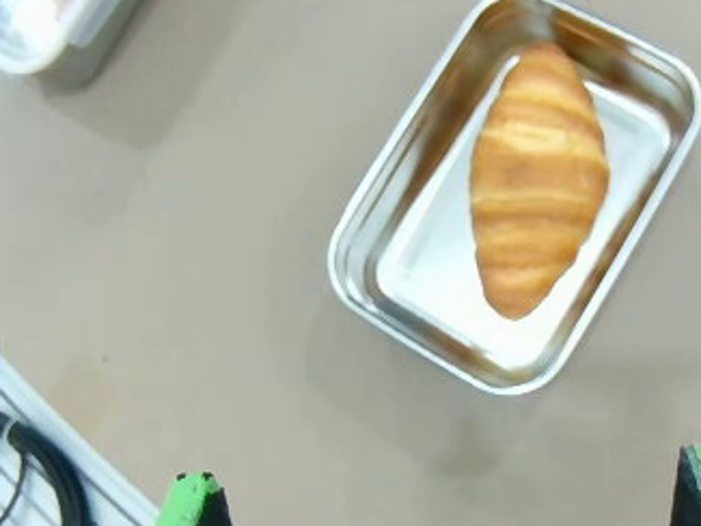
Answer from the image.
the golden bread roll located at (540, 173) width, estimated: 0.07 metres
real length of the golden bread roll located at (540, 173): 0.14 metres
